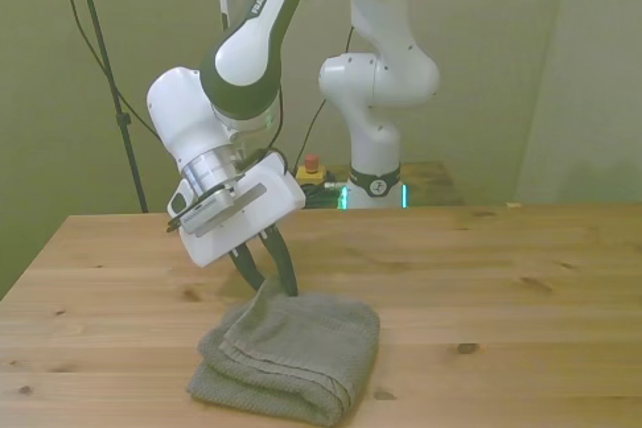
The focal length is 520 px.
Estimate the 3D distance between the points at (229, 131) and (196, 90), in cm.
6.9
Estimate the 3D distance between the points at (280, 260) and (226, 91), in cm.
22.9
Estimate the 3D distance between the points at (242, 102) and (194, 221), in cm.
19.8
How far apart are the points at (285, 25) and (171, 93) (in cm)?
17.5
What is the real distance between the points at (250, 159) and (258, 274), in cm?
16.3
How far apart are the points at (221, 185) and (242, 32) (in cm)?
19.3
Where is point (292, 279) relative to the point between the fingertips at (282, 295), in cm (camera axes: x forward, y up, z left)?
-1.3, 2.3, -1.5
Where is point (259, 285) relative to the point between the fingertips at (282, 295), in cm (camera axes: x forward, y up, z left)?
0.2, 1.3, 3.2
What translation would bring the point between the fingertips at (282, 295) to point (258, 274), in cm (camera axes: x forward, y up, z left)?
1.1, 2.9, 3.4
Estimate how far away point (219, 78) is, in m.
0.611
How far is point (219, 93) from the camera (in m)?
0.619
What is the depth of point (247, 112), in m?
0.634
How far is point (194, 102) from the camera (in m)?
0.695
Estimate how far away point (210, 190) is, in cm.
69.6
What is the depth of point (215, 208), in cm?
72.1
